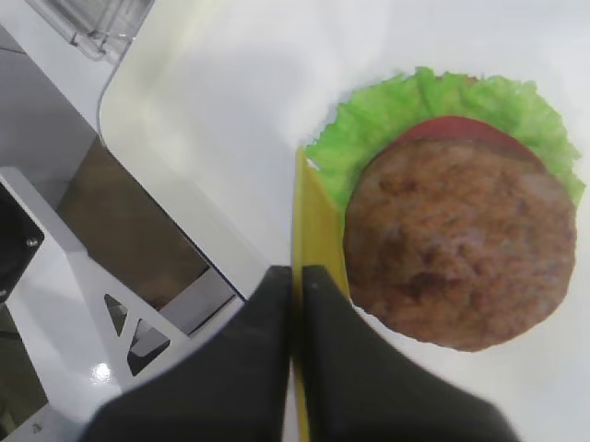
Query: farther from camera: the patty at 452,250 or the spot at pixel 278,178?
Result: The spot at pixel 278,178.
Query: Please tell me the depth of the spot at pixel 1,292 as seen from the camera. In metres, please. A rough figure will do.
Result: 0.43 m.
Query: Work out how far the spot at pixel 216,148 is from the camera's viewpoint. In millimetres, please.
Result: 272 mm.
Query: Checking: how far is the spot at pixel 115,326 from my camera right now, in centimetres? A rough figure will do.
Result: 49 cm.
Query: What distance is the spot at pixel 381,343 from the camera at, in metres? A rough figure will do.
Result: 0.08 m.
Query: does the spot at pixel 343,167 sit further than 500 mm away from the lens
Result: No.
